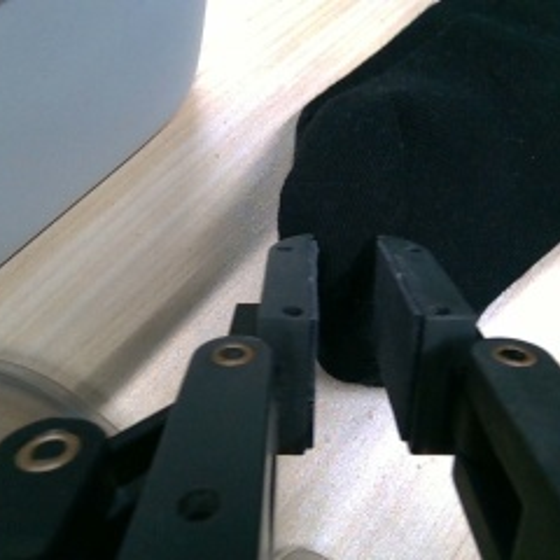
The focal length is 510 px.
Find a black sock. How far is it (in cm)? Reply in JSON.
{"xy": [505, 117], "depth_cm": 15.2}
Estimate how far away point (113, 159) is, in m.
0.134
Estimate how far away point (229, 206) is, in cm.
14.5
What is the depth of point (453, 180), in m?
0.139
